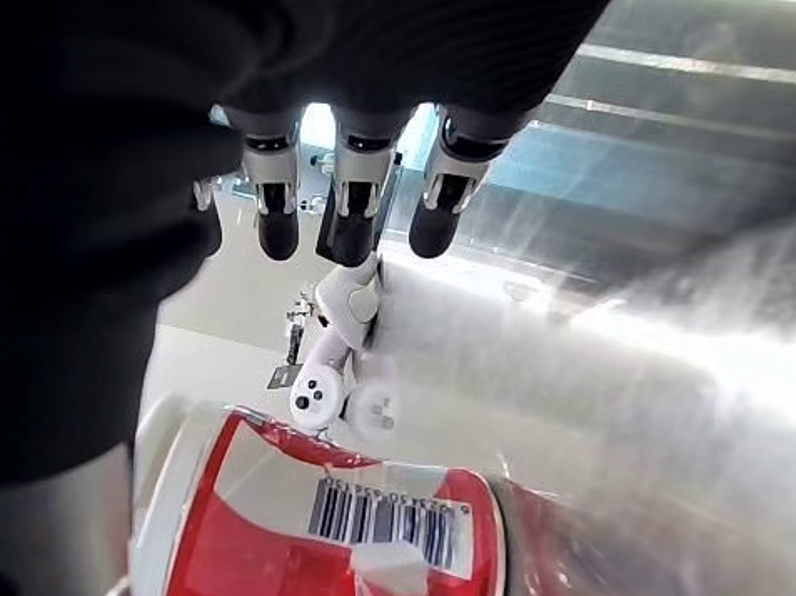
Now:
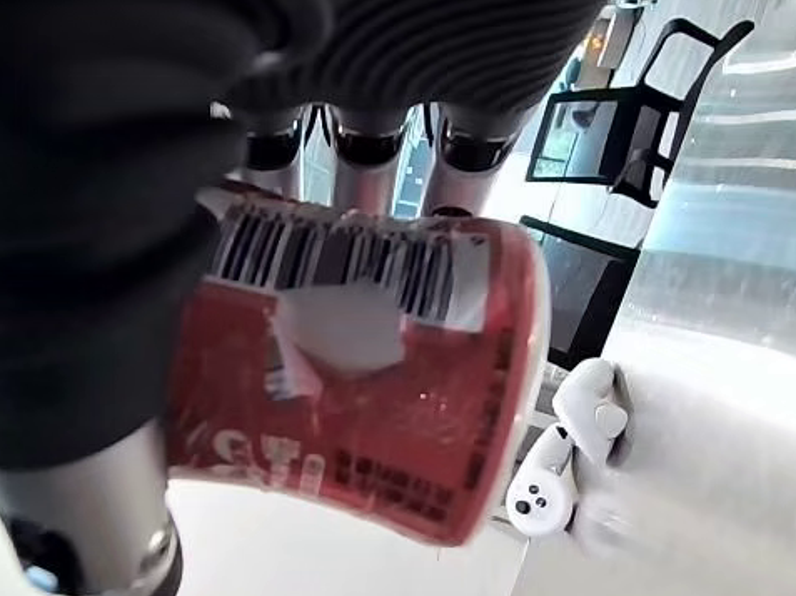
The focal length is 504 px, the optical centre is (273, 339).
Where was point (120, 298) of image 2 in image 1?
on the gripper
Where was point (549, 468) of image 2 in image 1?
[326, 366]
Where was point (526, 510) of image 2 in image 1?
[305, 408]
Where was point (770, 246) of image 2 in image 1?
hidden
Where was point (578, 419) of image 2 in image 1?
[337, 311]
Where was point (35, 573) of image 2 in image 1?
on the gripper
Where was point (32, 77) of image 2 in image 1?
on the gripper
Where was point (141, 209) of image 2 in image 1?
on the gripper
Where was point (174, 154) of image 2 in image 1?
on the gripper
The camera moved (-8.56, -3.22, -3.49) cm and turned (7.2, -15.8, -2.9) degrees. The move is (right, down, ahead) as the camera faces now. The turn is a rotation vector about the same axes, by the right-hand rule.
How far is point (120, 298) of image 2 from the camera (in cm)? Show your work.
Same point in image 1: it moves with the camera, so can't triangulate
Estimated depth ≈ 5.8 cm
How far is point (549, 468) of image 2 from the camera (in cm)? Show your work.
Same point in image 1: (326, 366)
Lens distortion: small
Corrected for the turn = (326, 366) rotated by (-7.2, 15.8, 2.9) degrees = (474, 442)
Disparity in x = 474 - 549 = -75 px
Pixels from centre = 474 - 273 = 201 px
Depth = (focal length × move right - pixels from centre × move ahead) / disparity = (504 × (-8.56) - 201 × (-3.49)) / (-75) = (-4314.24 - (-701.49)) / (-75) = -3612.75 / (-75) = 48.2 cm
